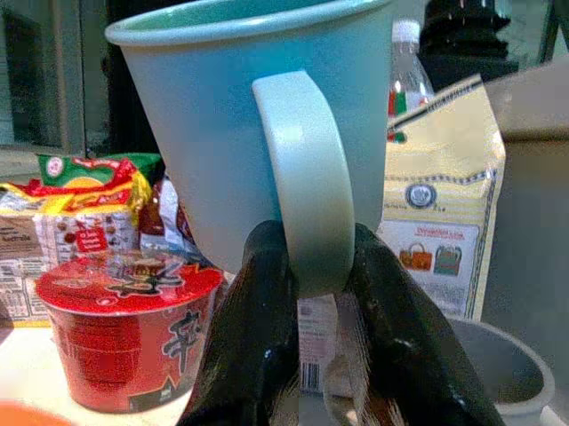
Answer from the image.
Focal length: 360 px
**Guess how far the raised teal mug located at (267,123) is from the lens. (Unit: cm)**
7 cm

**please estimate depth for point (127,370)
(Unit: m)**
0.24 m

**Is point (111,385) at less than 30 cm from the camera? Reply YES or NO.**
YES

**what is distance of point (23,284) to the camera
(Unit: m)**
0.34 m

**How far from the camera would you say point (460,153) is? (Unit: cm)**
23 cm

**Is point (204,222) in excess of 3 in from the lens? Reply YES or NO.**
YES

